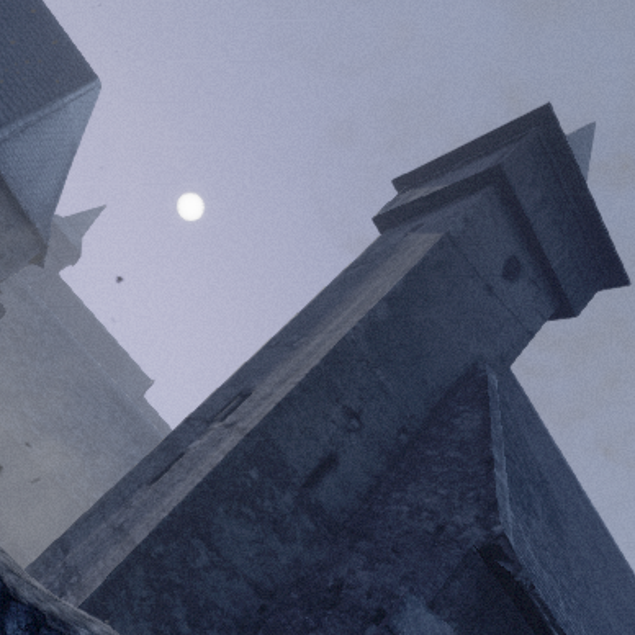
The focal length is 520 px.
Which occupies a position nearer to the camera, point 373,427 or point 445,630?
point 445,630

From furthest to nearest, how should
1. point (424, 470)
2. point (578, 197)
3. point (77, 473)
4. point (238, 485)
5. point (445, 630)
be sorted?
point (77, 473) → point (578, 197) → point (424, 470) → point (238, 485) → point (445, 630)

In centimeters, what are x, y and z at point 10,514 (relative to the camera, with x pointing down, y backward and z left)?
(926, -2200, 1443)

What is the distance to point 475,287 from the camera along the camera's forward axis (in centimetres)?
1095

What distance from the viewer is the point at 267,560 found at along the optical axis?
25.4 ft

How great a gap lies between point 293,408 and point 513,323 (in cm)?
547

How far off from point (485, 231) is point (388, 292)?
2.81 meters

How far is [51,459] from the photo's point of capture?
23953 millimetres

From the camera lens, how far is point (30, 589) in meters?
1.35

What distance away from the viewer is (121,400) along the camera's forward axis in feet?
103

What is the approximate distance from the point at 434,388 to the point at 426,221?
4.09 meters

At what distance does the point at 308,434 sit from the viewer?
8.46m

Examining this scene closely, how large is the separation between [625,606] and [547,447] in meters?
4.21

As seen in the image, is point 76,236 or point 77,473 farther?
point 76,236

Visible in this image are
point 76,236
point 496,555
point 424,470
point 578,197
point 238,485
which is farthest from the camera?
point 76,236

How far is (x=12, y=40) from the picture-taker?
13861mm

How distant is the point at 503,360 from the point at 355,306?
3.38 m

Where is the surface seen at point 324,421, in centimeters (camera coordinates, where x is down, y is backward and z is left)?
(178, -866, -11)

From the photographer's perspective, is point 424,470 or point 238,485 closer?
point 238,485

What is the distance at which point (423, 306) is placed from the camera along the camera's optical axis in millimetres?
10147

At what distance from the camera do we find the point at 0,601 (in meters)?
1.20

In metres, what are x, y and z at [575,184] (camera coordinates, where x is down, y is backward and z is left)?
(-2.63, -12.27, -5.28)

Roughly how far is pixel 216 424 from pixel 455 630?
4.94 metres
